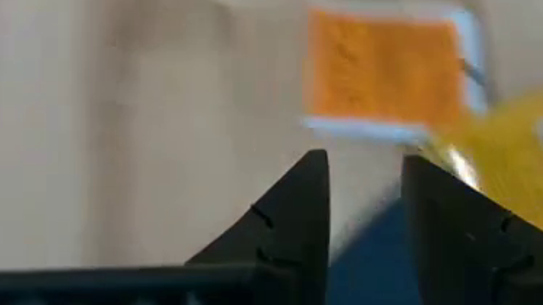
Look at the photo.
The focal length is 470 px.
Q: the orange packet how wide
1) 4.0cm
2) 1.8cm
3) 0.9cm
4) 8.6cm
A: 4) 8.6cm
